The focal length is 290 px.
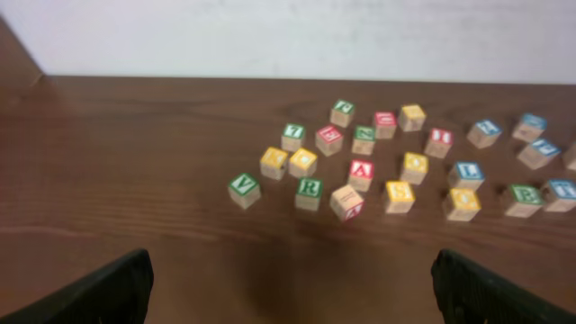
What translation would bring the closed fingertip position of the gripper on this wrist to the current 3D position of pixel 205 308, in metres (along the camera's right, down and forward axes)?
(-0.091, 0.125, 0.220)

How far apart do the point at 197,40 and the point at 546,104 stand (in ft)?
2.155

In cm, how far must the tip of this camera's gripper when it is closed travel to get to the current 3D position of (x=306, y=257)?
26.9

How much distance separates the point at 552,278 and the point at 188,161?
0.491 metres

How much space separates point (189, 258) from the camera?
351 mm

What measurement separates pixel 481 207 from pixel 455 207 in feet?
0.204

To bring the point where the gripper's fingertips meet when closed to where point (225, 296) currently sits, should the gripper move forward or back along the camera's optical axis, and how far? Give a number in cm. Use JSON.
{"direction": "forward", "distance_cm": 22.7}

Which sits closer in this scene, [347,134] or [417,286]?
[417,286]

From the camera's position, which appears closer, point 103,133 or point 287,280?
point 287,280

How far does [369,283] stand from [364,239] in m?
0.054

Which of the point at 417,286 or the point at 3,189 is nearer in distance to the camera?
the point at 417,286

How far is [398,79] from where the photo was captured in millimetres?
587

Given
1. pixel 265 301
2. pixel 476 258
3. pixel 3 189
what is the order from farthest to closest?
pixel 3 189 → pixel 476 258 → pixel 265 301

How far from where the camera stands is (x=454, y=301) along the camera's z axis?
0.275 feet

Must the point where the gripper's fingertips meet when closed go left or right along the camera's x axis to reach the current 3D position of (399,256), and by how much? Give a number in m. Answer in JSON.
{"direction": "right", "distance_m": 0.132}

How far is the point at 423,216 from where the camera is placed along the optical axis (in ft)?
1.264

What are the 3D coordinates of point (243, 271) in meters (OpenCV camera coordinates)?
(-0.055, 0.127, 0.341)

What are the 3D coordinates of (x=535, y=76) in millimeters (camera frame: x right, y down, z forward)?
(476, -167, 561)

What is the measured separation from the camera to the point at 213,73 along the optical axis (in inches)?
23.74

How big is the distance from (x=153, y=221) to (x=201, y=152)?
129mm

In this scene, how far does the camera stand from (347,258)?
350mm

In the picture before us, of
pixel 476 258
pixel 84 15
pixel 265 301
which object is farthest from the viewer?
pixel 84 15

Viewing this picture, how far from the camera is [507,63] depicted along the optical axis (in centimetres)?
54.6

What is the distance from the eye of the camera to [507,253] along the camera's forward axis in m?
0.352

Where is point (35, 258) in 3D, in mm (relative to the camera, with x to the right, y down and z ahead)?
(-310, 118, 352)

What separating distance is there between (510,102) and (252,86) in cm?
48.6

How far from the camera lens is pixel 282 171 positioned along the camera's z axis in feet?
1.378
